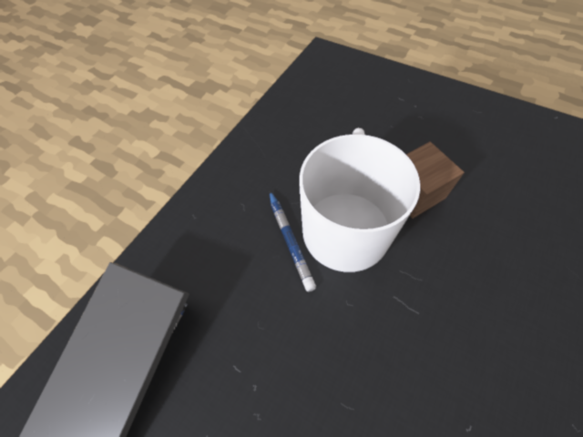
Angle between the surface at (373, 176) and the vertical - 1 degree
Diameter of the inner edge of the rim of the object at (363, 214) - 8.5 cm
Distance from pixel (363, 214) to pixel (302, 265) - 8.3 cm
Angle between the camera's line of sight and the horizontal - 61 degrees
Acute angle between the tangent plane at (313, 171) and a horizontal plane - 89 degrees
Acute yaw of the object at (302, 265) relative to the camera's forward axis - 17 degrees
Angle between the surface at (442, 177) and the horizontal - 0 degrees
